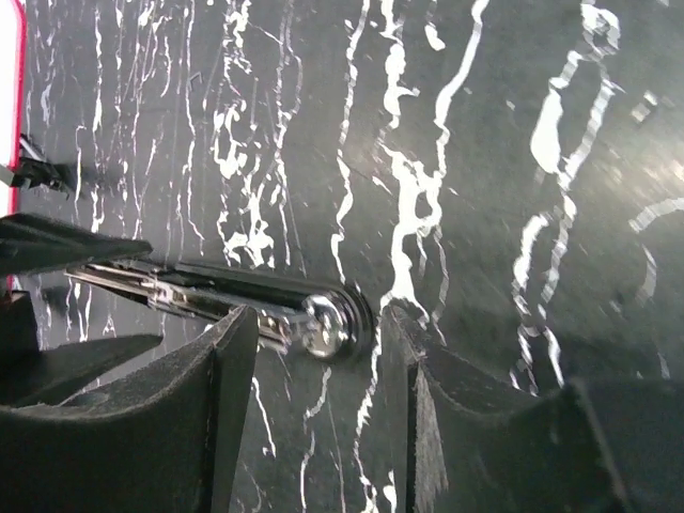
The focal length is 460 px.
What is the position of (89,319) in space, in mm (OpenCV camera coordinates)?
(-232, 57, 421)

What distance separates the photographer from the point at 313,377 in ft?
0.79

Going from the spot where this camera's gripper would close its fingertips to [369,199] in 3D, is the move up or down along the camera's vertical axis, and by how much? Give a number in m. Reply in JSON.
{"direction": "up", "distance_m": 0.045}

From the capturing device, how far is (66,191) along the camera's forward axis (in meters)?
0.44

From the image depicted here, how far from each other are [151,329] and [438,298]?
0.800 feet

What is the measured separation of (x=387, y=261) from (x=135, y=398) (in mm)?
146

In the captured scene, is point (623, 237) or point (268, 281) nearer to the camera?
point (623, 237)

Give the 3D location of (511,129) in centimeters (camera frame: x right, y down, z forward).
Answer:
(6.2, -4.7, 17.1)

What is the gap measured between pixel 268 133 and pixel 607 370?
0.20 m

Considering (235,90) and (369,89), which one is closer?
(369,89)

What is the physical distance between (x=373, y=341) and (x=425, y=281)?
40 mm

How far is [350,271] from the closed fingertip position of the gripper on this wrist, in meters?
0.07

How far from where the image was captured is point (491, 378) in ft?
0.28

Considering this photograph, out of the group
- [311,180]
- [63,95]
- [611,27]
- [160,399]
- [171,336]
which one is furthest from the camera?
[63,95]

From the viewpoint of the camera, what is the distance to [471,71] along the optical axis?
18.0 centimetres

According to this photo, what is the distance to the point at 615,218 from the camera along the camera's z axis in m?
0.15

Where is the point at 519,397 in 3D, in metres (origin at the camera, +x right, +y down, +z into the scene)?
(0.034, 0.027, 0.087)

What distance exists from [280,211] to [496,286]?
4.88 inches

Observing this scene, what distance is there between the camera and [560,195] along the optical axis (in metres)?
0.16

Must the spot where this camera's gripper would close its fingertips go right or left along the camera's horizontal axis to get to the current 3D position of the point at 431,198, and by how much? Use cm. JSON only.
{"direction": "right", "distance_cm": 4.5}

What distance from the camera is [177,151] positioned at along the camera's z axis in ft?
1.03

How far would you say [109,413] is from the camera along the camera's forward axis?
0.06 meters

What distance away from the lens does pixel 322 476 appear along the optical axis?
0.24 metres

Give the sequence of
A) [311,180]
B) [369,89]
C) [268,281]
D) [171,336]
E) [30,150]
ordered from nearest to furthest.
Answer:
[369,89] → [311,180] → [268,281] → [171,336] → [30,150]

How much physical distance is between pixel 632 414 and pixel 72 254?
0.27 metres

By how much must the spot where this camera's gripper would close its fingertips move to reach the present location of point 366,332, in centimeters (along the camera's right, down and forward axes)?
(2.0, 1.7, 6.8)

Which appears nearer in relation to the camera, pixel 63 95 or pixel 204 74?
pixel 204 74
